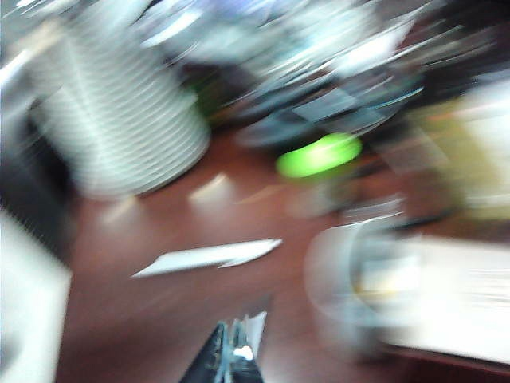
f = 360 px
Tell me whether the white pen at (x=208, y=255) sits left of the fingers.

yes

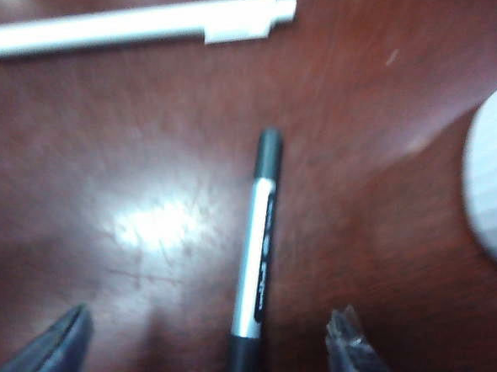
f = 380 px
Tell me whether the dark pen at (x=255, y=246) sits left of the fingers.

no

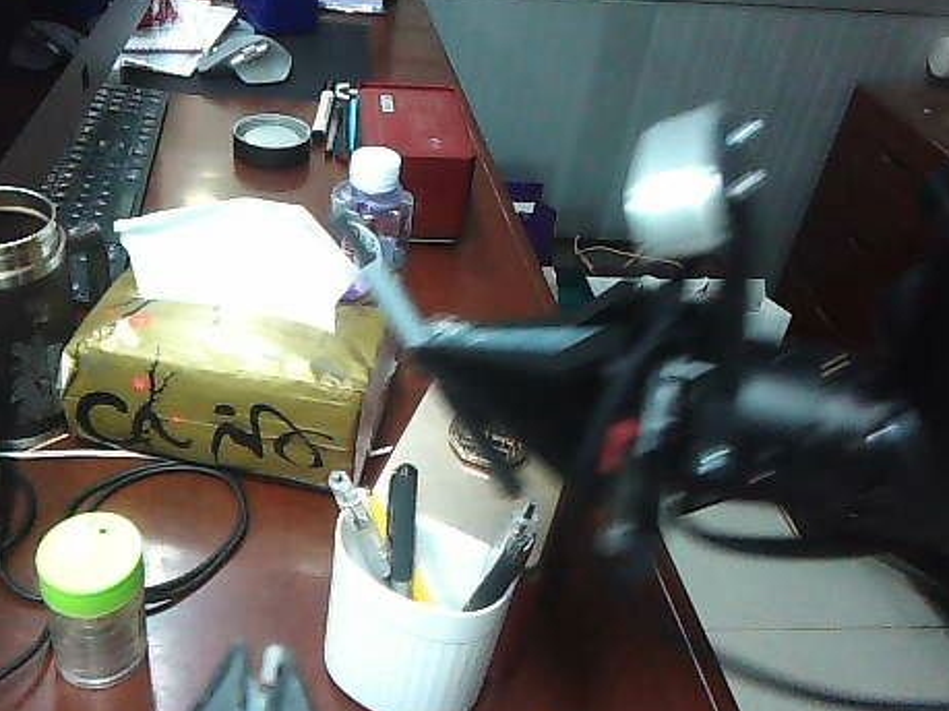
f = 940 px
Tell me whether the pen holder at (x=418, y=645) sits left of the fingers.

no

